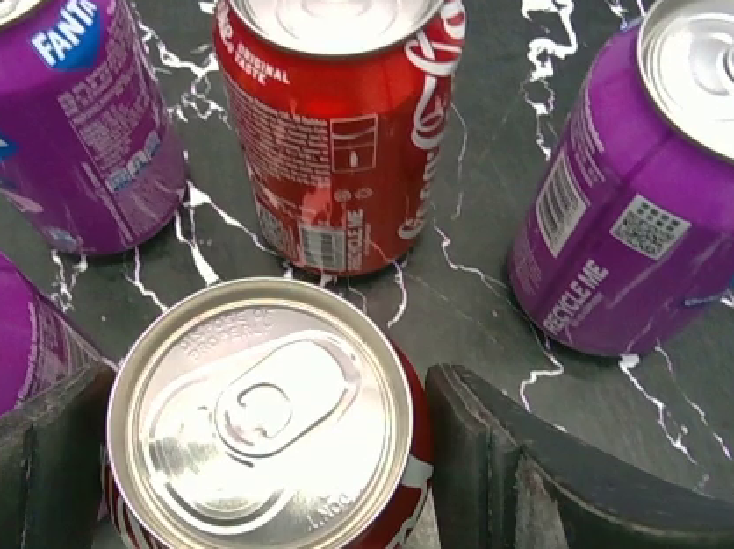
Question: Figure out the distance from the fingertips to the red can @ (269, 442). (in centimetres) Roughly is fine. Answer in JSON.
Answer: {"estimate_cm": 3}

